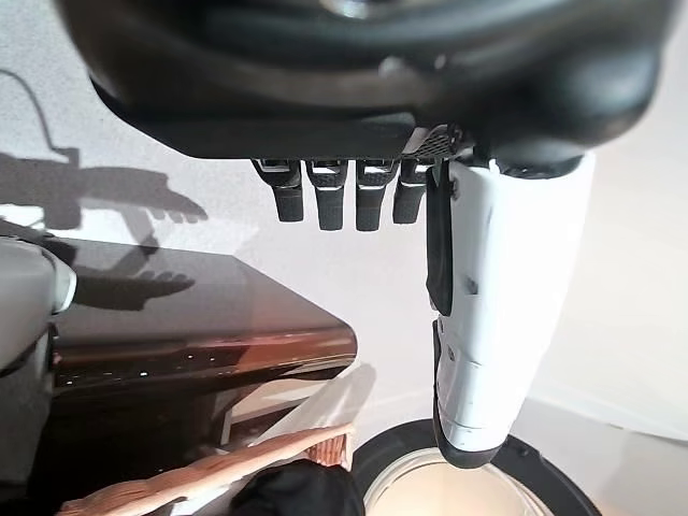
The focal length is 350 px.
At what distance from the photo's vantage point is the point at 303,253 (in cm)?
77.0

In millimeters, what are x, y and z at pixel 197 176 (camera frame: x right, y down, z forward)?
(-270, -136, 603)

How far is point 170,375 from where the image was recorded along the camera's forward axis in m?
0.263

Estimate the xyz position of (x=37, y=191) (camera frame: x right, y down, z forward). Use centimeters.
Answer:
(-41.9, -8.5, 45.8)

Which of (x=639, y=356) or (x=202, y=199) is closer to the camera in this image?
(x=202, y=199)

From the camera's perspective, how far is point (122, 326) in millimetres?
277

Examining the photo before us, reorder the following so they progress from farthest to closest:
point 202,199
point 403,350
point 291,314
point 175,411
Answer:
point 403,350 > point 202,199 > point 291,314 > point 175,411

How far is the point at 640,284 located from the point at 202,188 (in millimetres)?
1496

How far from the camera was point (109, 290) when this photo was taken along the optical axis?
13.37 inches

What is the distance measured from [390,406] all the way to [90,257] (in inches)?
33.22

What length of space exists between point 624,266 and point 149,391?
157.4 cm

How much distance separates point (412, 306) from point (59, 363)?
0.920 meters

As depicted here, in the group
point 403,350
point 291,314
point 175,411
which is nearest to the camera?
point 175,411

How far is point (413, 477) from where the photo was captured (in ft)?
1.781

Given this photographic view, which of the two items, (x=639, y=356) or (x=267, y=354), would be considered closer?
(x=267, y=354)

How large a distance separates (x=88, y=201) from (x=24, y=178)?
7.3cm

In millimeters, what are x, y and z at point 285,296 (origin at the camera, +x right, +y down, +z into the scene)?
(-92, 56, 474)

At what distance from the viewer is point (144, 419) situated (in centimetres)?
25.8

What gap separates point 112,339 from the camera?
254mm

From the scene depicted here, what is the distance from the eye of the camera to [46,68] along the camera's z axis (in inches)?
17.98

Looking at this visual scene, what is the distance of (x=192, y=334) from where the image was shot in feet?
0.970

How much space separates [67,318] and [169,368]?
0.086 m

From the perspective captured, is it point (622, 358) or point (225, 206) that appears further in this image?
point (622, 358)
